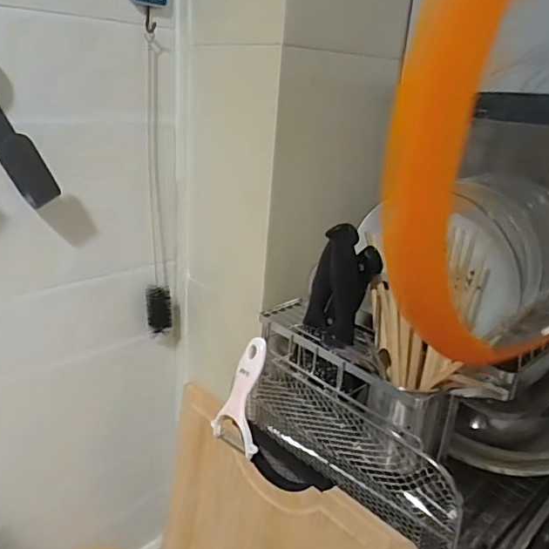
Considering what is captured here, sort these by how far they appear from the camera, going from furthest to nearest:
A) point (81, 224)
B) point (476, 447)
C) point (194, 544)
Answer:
point (476, 447) → point (194, 544) → point (81, 224)

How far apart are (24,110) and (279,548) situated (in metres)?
0.535

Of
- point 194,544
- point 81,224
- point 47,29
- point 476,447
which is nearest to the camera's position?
point 47,29

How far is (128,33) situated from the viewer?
56.6cm

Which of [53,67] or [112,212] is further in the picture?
[112,212]

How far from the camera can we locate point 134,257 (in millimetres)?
651

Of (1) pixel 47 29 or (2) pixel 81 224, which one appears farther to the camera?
(2) pixel 81 224

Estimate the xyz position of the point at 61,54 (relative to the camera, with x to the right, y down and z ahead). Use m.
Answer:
(-0.226, -0.234, 0.529)

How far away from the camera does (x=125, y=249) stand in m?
0.640

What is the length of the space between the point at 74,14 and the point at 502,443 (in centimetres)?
76.4

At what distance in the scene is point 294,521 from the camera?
20.37 inches

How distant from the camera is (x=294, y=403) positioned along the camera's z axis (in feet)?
1.794

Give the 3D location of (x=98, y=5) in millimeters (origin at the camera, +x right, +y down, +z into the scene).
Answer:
(-190, -289, 537)

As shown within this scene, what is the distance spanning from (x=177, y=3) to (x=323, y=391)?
474 millimetres

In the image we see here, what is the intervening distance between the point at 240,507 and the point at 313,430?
0.142m

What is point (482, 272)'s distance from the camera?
0.533 m

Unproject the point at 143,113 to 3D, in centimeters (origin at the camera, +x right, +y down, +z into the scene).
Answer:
(-15.9, -19.4, 60.6)

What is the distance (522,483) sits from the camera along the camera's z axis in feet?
2.339

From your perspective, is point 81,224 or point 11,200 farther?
point 81,224

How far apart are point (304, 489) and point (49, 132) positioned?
0.457 metres

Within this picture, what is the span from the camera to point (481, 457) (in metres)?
0.736

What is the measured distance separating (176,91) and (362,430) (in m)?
0.452

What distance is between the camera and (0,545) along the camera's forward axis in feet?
1.934
